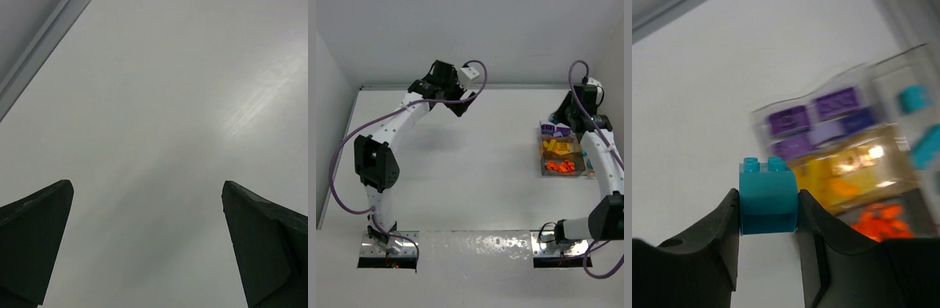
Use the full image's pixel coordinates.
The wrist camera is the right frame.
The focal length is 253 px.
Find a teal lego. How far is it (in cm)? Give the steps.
Location: (766, 193)
Endpoints: (740, 196), (797, 194)
Span in pixels = √((797 − 740)² + (196 − 194)²) = 57 px
Physical span ≈ 3.0 cm
Distance from the camera = focal length × physical span ÷ span in pixels = 253 × 3.0 ÷ 57 = 13.3 cm
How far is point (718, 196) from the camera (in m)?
0.399
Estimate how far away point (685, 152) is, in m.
0.418
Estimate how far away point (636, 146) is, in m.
0.439
